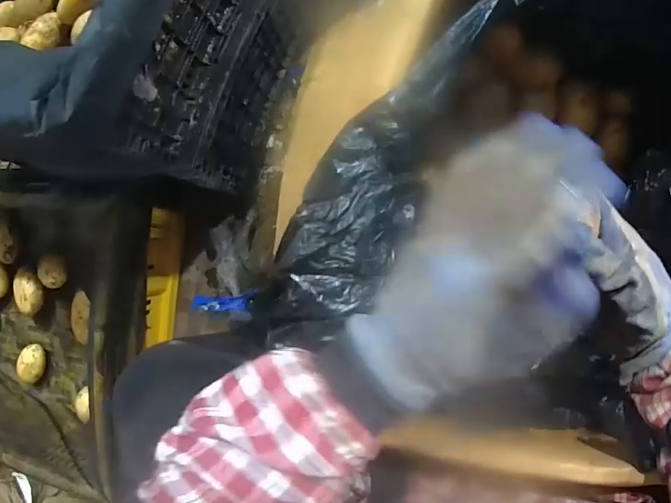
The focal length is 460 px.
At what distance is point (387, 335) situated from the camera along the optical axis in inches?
9.48

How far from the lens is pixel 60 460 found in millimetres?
559

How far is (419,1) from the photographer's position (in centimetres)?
33.9

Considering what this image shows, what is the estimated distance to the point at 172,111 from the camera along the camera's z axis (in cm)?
43.5

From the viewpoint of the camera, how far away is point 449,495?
35.3 centimetres

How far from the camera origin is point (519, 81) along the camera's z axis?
0.535m

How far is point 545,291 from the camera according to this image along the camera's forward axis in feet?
0.625

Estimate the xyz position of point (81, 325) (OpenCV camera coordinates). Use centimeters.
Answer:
(-42.3, 9.3, 66.7)

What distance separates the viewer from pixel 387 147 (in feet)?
1.074

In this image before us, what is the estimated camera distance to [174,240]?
0.703m
